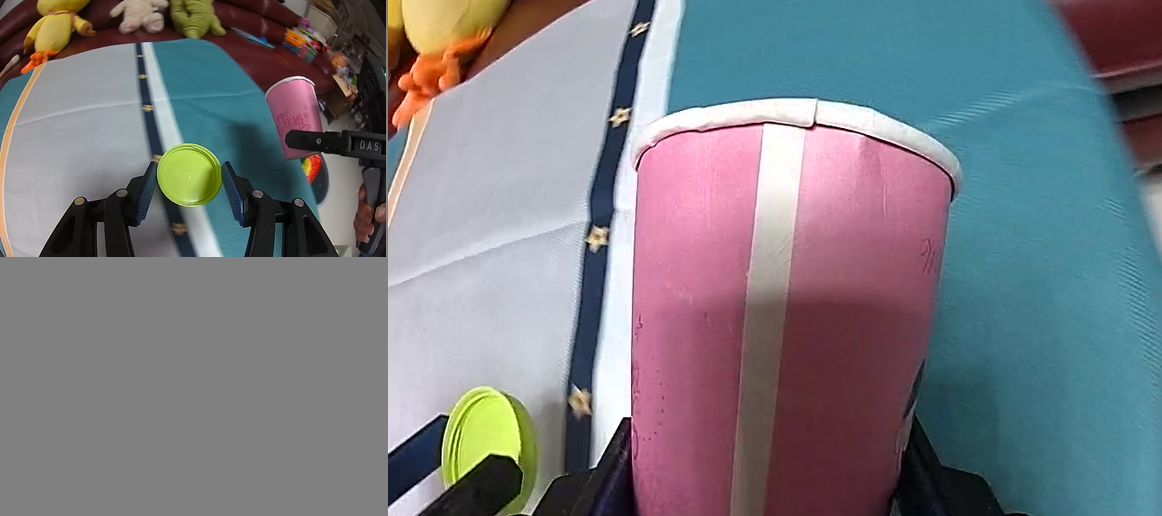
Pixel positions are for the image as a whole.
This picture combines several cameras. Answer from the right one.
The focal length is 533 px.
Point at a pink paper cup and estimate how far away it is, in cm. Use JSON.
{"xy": [786, 345], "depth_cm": 8.1}
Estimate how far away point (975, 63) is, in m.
0.210
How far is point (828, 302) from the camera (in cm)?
8.1
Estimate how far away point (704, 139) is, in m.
0.082
